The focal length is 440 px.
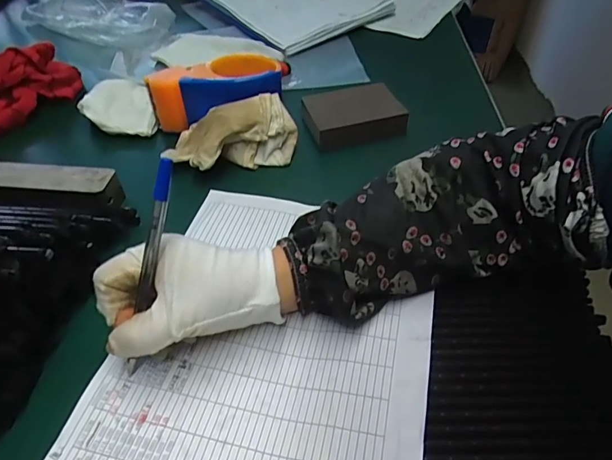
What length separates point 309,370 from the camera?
0.909 feet

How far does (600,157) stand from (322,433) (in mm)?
222

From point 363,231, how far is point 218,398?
0.453 ft

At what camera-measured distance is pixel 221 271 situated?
0.262 m

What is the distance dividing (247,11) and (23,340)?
1.866ft

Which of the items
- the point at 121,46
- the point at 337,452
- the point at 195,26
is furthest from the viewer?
the point at 195,26

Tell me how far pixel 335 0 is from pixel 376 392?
24.03 inches

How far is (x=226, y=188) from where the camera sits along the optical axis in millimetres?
404

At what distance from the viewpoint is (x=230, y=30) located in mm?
662

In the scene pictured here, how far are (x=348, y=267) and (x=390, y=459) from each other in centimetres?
11.1

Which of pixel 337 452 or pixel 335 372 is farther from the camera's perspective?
pixel 335 372

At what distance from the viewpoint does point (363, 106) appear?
1.466 ft

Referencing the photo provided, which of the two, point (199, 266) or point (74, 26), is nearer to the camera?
point (199, 266)

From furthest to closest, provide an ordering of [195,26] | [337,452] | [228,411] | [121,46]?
1. [195,26]
2. [121,46]
3. [228,411]
4. [337,452]

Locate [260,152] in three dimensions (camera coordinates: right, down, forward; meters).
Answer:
(-0.045, -0.077, 0.432)

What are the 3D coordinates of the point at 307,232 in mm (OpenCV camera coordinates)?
(1, 2, 280)

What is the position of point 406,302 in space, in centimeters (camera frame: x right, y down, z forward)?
(7.1, 5.1, 30.4)

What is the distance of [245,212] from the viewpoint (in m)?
0.389

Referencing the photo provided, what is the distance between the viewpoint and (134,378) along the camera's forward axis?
281mm

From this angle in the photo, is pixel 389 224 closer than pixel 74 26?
Yes

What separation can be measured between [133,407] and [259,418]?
0.078 m

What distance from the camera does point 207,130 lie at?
413 mm

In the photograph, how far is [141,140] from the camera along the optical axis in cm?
48.2
